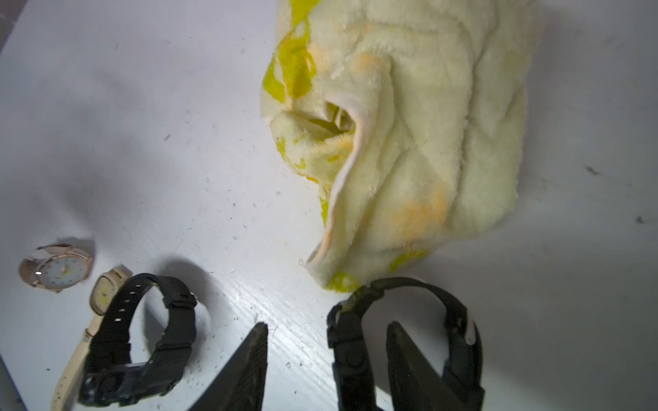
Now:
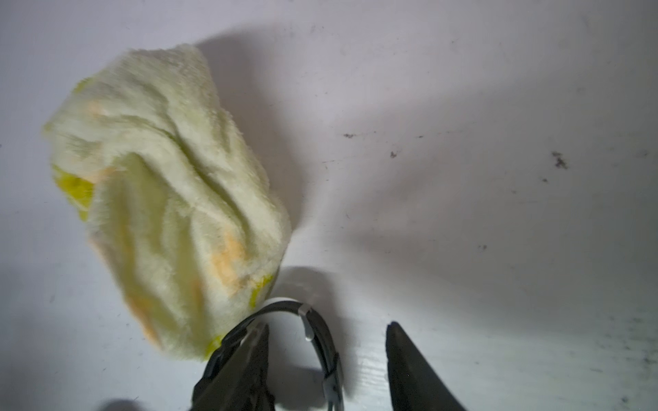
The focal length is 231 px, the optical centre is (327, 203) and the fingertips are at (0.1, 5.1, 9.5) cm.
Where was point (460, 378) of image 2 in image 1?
out of view
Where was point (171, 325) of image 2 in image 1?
[338, 242]
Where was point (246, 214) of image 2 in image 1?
[465, 185]
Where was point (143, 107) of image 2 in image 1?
[480, 18]
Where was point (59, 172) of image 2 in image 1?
[304, 29]
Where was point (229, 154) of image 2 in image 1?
[505, 118]
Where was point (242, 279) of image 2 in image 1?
[415, 241]
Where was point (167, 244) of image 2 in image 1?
[385, 166]
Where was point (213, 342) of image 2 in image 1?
[341, 277]
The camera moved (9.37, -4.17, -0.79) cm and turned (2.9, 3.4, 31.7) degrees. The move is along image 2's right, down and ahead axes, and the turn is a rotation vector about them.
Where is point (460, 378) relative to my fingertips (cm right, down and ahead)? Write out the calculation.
In image 1: out of view, so can't triangulate
Depth ~ 11.9 cm
Right of the camera ~ 6.9 cm
Down from the camera ~ 8.4 cm
Offset = (right, down, depth) - fingertips = (6.9, 8.4, 11.9) - (0.1, 5.1, 9.5) = (6.8, 3.3, 2.4) cm
Would closing now pinch that exact spot? no
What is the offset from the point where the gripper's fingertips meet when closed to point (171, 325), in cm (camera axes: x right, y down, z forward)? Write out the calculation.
In image 1: (338, 242)
Lens distortion: small
Without the rotation = (338, 242) rotated by (-2.9, -3.4, -31.7) degrees = (347, 245)
Disparity in x = 347 - 171 = 176 px
Pixels from centre = 347 - 327 = 20 px
Depth = (focal length * move right - pixels from centre * move ahead) / disparity = (231 * 9.37 - 20 * (-0.79)) / 176 = (2164.47 - (-15.8)) / 176 = 2180.27 / 176 = 12.4 cm
Right of the camera ~ -8.4 cm
Down from the camera ~ 6.2 cm
Offset = (right, down, depth) - fingertips = (-8.4, 6.2, 12.4) - (0.1, 5.1, 9.5) = (-8.5, 1.1, 2.9) cm
Would closing now pinch that exact spot? no
